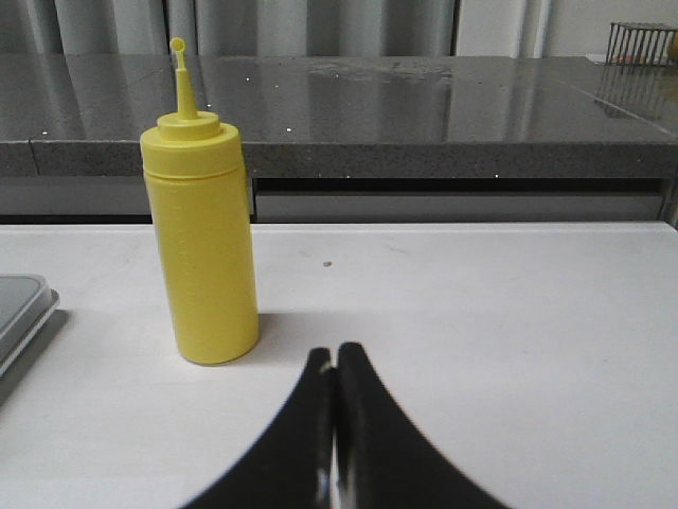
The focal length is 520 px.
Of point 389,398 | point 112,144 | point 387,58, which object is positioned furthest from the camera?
point 387,58

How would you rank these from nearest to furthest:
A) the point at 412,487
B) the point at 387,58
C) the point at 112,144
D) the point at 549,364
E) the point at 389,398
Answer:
the point at 412,487 → the point at 389,398 → the point at 549,364 → the point at 112,144 → the point at 387,58

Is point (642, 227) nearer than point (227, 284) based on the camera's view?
No

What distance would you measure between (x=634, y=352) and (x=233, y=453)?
297 millimetres

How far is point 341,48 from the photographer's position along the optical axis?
1152 millimetres

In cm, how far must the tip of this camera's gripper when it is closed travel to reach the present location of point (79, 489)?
24.6

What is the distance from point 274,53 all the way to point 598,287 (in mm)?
881

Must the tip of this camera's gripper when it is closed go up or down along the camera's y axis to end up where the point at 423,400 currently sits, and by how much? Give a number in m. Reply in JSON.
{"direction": "down", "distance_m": 0.073}

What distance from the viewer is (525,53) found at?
1067 mm

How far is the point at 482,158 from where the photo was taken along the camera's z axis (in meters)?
0.55

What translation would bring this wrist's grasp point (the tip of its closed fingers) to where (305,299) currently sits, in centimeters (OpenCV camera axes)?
(-2.9, 1.8, 33.9)

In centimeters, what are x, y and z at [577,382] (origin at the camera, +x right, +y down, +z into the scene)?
(16.8, 9.7, 36.4)

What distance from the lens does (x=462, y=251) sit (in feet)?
1.75

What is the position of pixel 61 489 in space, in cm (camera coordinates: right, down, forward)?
(-15.0, 13.5, 28.8)

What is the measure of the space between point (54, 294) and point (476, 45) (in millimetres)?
943

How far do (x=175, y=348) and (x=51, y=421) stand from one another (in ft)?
0.30

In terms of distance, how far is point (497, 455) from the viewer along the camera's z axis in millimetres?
309

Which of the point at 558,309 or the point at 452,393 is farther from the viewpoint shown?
the point at 558,309

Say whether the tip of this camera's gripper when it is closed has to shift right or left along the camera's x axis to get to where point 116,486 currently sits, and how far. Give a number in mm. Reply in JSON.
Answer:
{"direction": "left", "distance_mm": 124}

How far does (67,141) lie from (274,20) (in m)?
0.68

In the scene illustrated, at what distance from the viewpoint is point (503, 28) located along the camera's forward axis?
1.05 meters

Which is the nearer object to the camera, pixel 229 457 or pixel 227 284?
pixel 229 457

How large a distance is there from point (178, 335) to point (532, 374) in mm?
253

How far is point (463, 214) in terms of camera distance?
1.964ft

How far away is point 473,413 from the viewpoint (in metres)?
0.34

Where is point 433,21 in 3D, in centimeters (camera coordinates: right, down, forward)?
(20.2, -45.4, 108.2)

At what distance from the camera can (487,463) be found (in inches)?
11.96
